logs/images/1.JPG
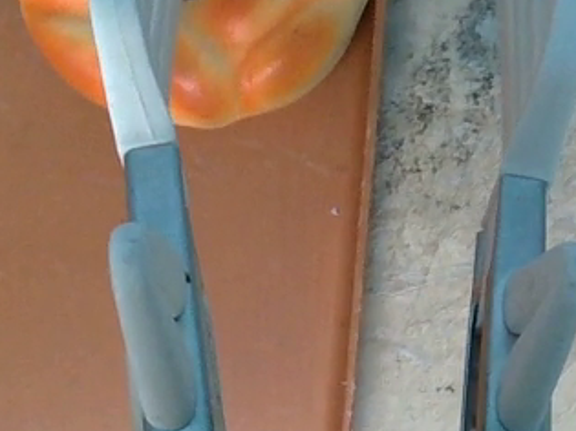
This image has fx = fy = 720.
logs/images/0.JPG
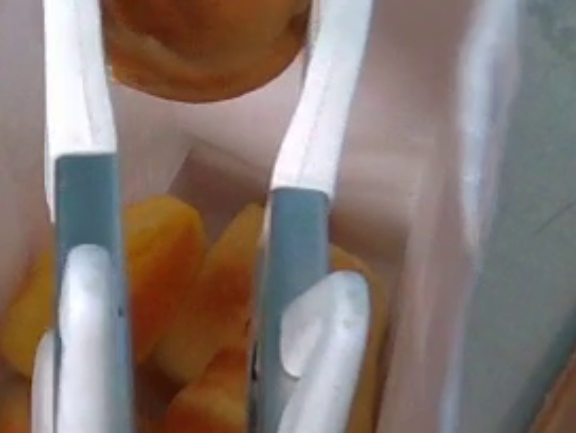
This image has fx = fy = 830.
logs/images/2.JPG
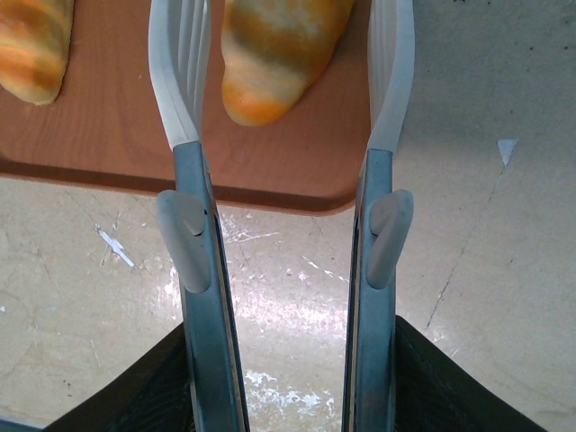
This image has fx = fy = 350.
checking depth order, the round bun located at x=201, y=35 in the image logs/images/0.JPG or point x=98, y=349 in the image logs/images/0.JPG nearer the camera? point x=98, y=349 in the image logs/images/0.JPG
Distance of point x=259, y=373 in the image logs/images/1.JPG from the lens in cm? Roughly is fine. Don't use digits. twenty-two centimetres
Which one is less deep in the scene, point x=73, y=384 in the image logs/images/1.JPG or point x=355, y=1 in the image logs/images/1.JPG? point x=355, y=1 in the image logs/images/1.JPG
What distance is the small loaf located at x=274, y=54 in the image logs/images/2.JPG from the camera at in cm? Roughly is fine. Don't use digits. sixteen centimetres
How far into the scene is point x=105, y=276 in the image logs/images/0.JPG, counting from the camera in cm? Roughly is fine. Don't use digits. eight centimetres
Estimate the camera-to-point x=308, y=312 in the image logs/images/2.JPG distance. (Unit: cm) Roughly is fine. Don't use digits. twenty-two centimetres
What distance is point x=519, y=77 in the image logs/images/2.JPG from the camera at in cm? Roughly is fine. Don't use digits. eighteen centimetres
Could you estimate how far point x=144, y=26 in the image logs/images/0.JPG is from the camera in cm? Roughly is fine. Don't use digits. twelve centimetres
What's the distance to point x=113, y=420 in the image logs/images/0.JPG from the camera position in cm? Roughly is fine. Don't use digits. eight centimetres
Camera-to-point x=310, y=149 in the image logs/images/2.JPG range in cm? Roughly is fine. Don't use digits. twenty centimetres
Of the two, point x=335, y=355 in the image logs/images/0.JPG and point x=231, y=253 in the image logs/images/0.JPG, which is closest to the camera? point x=335, y=355 in the image logs/images/0.JPG
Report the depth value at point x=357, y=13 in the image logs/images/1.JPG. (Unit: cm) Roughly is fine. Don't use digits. twenty centimetres
